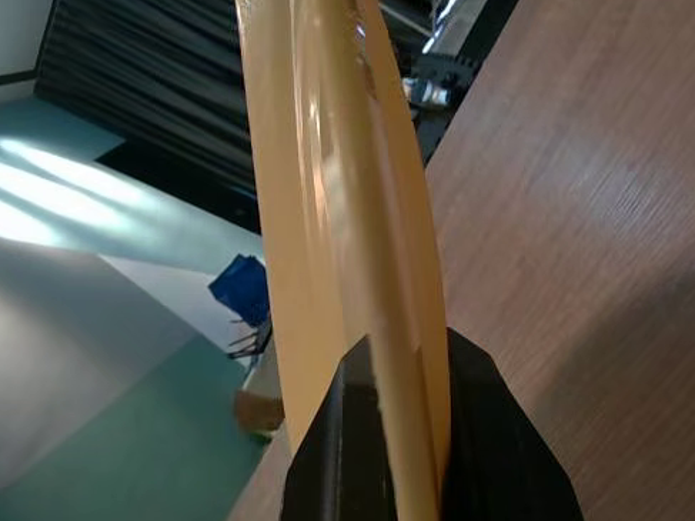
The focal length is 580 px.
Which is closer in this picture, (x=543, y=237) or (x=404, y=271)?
(x=404, y=271)

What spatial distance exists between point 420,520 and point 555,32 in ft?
1.314

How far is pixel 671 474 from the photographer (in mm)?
159

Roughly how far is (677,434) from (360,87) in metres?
0.147

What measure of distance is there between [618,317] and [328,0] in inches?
6.72

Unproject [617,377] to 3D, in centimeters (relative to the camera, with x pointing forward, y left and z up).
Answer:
(19.3, -9.0, -3.9)

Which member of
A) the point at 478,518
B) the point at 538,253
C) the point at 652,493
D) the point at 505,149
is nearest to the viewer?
the point at 478,518

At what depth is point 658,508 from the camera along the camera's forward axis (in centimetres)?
15.7

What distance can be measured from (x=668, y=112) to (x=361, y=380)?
22.0cm

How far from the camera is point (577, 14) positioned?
37.4 centimetres

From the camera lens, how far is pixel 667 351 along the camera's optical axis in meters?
0.179

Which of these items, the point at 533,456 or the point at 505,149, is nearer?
the point at 533,456

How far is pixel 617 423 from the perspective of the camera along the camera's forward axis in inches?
7.23

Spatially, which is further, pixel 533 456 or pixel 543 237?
pixel 543 237

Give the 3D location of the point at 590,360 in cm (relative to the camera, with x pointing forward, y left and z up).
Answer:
(20.9, -8.7, -3.6)

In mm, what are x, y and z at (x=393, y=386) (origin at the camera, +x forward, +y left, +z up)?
(68, -5, -15)

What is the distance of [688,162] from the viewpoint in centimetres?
21.0

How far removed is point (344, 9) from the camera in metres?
0.078

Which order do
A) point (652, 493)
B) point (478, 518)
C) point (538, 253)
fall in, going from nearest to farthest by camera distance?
point (478, 518)
point (652, 493)
point (538, 253)

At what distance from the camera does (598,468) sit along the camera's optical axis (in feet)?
0.593

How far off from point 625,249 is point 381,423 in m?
0.184

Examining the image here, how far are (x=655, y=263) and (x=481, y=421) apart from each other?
0.160m

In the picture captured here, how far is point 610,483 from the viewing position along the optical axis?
17.4 cm
